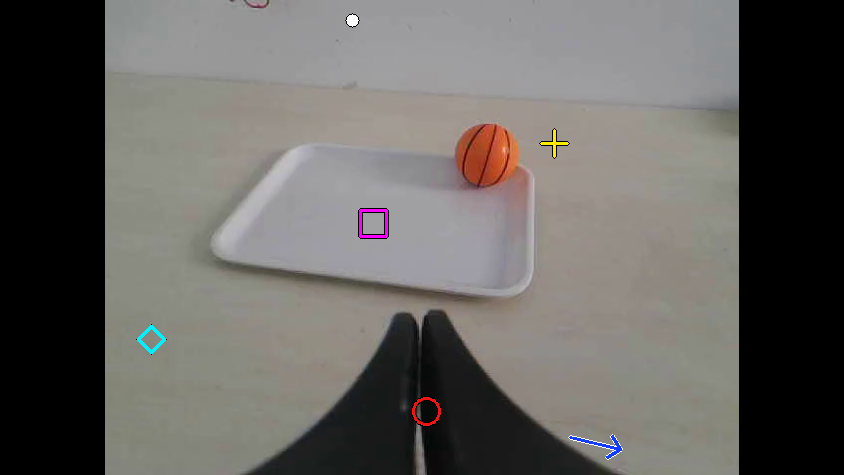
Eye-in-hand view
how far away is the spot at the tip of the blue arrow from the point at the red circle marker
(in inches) About 8.6 inches, straight-line.
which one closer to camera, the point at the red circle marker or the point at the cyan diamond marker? The point at the red circle marker.
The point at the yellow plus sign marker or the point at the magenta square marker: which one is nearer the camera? The point at the magenta square marker.
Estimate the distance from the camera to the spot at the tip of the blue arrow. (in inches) Around 10.6 inches.
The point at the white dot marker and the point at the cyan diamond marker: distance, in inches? It comes to 18.1 inches.
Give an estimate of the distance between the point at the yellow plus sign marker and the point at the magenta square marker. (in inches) That's roughly 9.5 inches.
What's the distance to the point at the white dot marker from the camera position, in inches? 24.9 inches.
